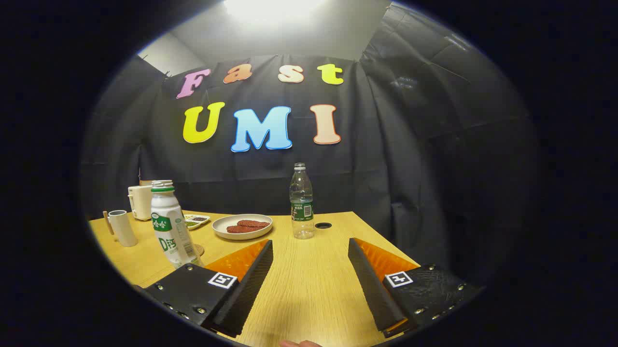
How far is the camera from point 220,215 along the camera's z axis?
0.625 m

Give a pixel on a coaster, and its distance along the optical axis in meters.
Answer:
(199, 249), 0.268 meters

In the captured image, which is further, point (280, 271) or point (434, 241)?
point (434, 241)

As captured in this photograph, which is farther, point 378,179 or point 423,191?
point 378,179

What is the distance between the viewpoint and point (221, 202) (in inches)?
31.27

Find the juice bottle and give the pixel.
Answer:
[172,227]

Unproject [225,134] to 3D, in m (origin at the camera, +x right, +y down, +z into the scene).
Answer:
(-0.523, -0.315, 0.813)

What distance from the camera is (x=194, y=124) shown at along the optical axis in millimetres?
801

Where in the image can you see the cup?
(123, 227)

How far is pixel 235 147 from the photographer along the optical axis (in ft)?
2.673

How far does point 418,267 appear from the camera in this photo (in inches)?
2.65

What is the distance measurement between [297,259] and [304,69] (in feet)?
4.127

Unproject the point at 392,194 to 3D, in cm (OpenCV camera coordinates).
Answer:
(40.4, 8.7, 72.6)

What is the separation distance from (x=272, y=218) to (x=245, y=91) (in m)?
0.927

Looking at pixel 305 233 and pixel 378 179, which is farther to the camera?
pixel 378 179

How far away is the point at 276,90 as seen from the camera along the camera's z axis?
850 millimetres

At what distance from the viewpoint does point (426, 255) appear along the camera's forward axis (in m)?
0.512

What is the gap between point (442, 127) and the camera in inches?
19.08

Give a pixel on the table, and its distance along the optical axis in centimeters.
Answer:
(309, 285), 18.9 centimeters

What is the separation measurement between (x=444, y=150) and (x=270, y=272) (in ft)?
2.488

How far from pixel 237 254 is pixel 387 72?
115.3cm
